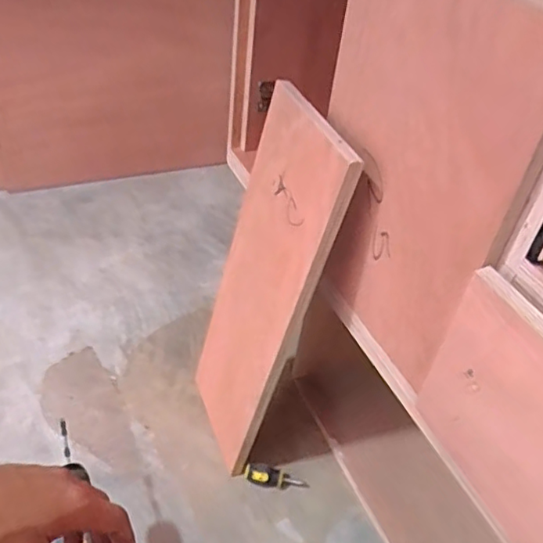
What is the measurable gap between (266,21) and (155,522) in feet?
2.532

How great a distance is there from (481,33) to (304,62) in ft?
1.662

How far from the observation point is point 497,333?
49.8 cm

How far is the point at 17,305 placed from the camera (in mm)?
1135

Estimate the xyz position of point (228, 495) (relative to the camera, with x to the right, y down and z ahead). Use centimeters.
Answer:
(-6.8, 35.0, 89.4)

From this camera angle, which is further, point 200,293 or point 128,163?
point 128,163

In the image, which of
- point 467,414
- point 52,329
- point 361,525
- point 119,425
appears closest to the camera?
point 467,414

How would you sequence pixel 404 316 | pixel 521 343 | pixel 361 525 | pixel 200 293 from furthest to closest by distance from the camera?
1. pixel 200 293
2. pixel 361 525
3. pixel 404 316
4. pixel 521 343

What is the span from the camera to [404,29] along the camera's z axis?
53.7cm

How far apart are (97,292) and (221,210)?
34.8 centimetres

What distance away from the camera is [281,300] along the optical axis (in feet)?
2.436

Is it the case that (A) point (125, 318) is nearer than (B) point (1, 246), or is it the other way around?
(A) point (125, 318)

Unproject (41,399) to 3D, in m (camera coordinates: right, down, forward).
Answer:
(-0.395, 0.219, 0.982)

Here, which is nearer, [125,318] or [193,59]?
[125,318]

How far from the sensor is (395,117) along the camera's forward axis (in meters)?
0.585

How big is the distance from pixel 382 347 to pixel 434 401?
117 millimetres

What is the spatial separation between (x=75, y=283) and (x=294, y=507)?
0.637m

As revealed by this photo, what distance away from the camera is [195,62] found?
4.634 feet

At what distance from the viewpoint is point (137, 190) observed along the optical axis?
1.470 m

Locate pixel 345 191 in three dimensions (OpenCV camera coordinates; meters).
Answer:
(0.078, -0.085, 0.607)

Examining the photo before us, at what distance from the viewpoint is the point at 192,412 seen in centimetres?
100.2

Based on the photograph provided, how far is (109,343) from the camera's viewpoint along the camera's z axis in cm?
109.4

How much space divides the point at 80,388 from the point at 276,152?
576 mm
